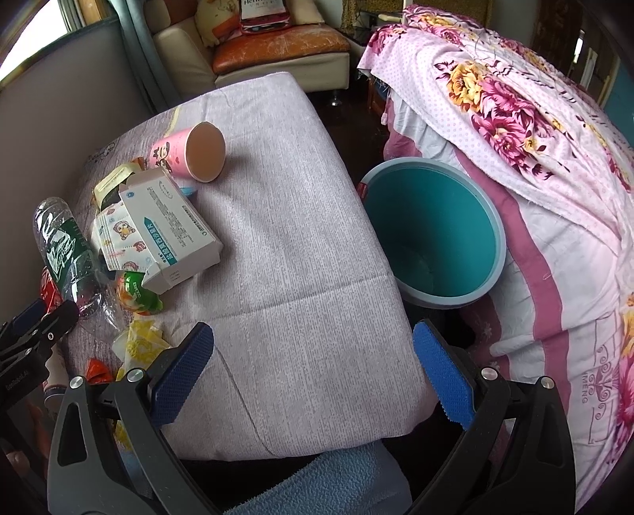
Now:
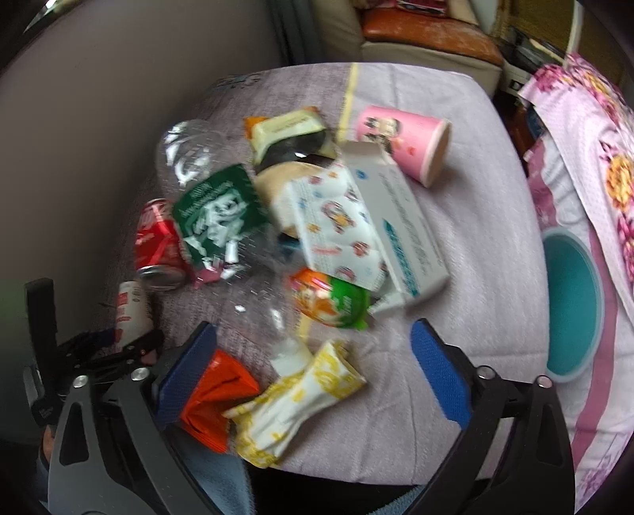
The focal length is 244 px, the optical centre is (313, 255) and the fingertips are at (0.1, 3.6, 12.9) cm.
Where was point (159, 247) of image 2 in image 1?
[51, 300]
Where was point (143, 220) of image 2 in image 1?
[42, 283]
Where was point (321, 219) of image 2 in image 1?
[112, 235]
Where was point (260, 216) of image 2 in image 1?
[82, 247]
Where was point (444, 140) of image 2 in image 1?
[208, 139]
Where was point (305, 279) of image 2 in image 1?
[117, 281]
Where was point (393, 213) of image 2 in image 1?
[155, 211]
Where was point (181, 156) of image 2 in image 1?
[43, 224]
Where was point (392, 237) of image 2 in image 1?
[150, 228]
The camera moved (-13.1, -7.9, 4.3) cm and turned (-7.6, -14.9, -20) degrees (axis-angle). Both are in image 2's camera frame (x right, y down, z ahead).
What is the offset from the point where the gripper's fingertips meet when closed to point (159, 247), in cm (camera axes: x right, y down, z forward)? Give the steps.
Match in image 1: (51, 300)
Lens distortion: too large to triangulate
Depth ≈ 21.7 cm
Right of the camera ≈ -16.0 cm
Down from the camera ≈ -0.8 cm
From the fingertips = (right, down, depth) − fingertips = (-16.0, -0.8, 21.7) − (0.1, 3.6, 12.9) = (-16.1, -4.4, 8.8) cm
Would closing now pinch that exact spot? no
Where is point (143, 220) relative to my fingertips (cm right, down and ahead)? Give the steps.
Match in image 1: (42, 283)
Lens distortion: too large to triangulate
Depth ≈ 23.1 cm
Right of the camera ≈ -19.7 cm
Down from the camera ≈ -4.1 cm
From the fingertips = (right, down, depth) − fingertips = (-19.7, -4.1, 23.1) − (0.1, 3.6, 12.9) = (-19.8, -7.7, 10.2) cm
Would closing now pinch that exact spot? no
